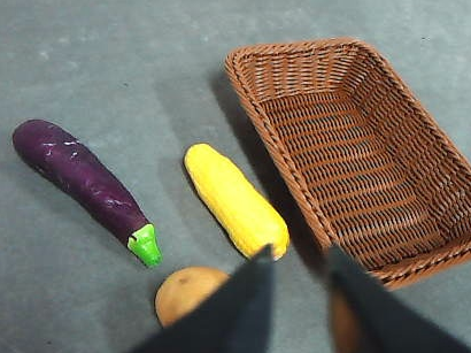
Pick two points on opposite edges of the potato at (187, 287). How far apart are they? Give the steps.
Real span ≈ 4.8 cm
Edges: (157, 312), (211, 268)
Apparent span = √((211 − 157)² + (312 − 268)²) = 70 px
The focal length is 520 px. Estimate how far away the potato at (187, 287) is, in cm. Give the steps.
Distance from the camera = focal length × real span / apparent span = 520 × 4.8 / 70 = 35.7 cm
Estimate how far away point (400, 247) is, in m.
0.498
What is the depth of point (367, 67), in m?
0.611
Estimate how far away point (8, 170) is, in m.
0.450
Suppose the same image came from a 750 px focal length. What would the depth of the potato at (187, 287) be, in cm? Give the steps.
Distance from the camera = focal length × real span / apparent span = 750 × 4.8 / 70 = 51.4 cm
